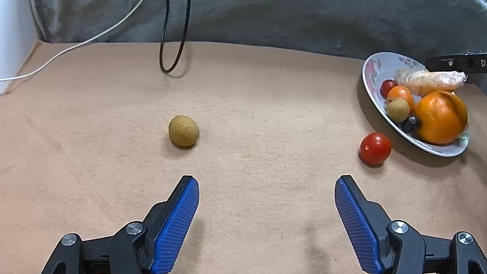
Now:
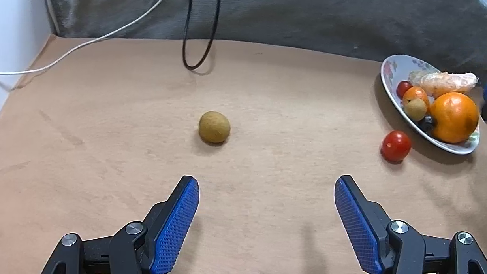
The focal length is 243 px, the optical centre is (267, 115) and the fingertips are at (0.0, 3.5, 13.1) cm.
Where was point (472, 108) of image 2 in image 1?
[460, 108]
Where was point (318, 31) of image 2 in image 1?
[300, 30]
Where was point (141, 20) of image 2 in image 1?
[122, 24]
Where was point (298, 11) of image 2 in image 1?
[278, 10]
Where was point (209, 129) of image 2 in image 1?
[177, 133]
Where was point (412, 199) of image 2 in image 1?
[393, 204]
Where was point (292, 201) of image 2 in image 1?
[258, 206]
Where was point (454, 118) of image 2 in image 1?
[440, 118]
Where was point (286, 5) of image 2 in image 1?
[263, 4]
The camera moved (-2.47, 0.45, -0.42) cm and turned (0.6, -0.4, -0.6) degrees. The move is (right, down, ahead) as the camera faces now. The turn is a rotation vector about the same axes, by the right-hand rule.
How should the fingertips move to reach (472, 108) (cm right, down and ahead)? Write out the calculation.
In image 1: (460, 108)
Lens distortion: too large to triangulate
Depth ≈ 21.8 cm
Right of the camera ≈ 24.9 cm
Down from the camera ≈ -0.9 cm
Offset = (right, down, depth) - fingertips = (24.9, -0.9, 21.8) - (0.0, 3.5, 13.1) = (24.9, -4.4, 8.7) cm
Would closing now pinch that exact spot? no
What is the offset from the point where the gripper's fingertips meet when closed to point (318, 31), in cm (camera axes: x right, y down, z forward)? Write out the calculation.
In image 1: (300, 30)
Lens distortion: too large to triangulate
Depth ≈ 31.5 cm
Right of the camera ≈ 7.0 cm
Down from the camera ≈ -11.5 cm
Offset = (right, down, depth) - fingertips = (7.0, -11.5, 31.5) - (0.0, 3.5, 13.1) = (7.0, -15.0, 18.4) cm
Would closing now pinch that exact spot? no
